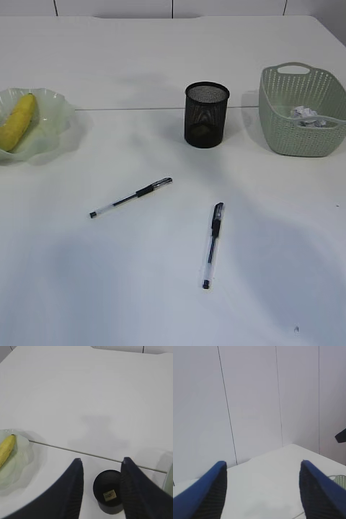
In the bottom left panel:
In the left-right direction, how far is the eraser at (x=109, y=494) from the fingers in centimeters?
right 2.8 cm

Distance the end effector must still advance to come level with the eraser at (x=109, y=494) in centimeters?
25.7 cm

